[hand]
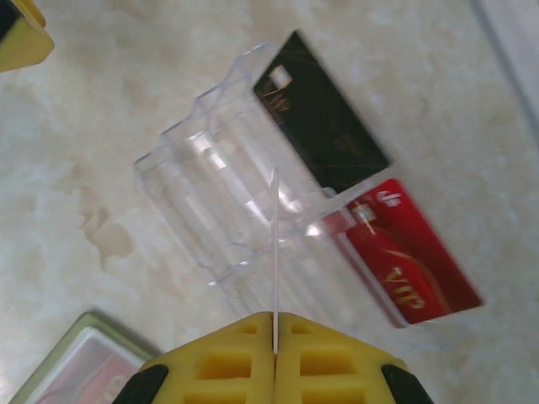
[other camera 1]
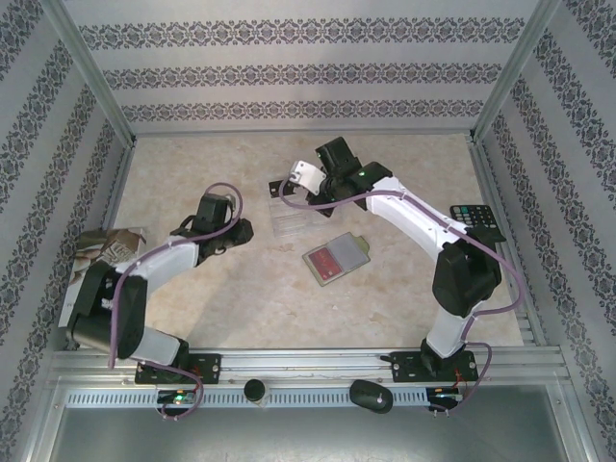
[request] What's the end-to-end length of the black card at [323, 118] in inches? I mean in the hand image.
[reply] 3.3
